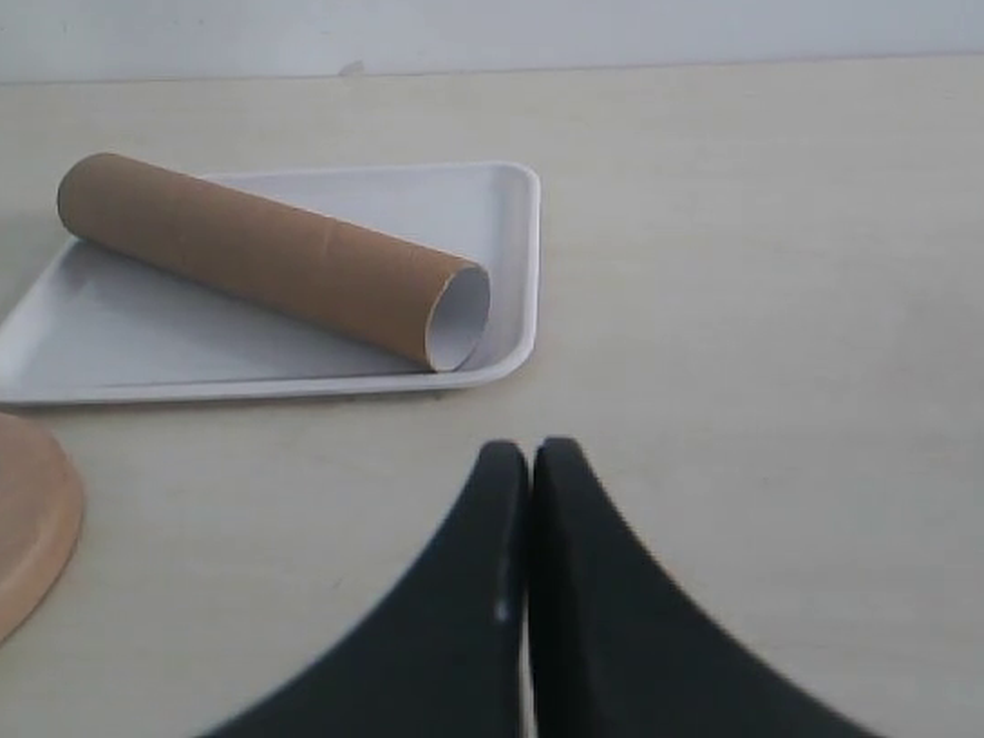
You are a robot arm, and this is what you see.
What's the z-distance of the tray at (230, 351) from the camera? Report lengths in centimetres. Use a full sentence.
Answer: The estimated depth of the tray at (230, 351) from the camera is 42.7 cm.
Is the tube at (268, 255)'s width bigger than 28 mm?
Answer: Yes.
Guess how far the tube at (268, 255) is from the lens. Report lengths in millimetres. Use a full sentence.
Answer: The depth of the tube at (268, 255) is 413 mm.
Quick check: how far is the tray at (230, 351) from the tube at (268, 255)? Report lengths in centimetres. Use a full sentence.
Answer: Measured in 3D, the distance from the tray at (230, 351) to the tube at (268, 255) is 5.3 cm.
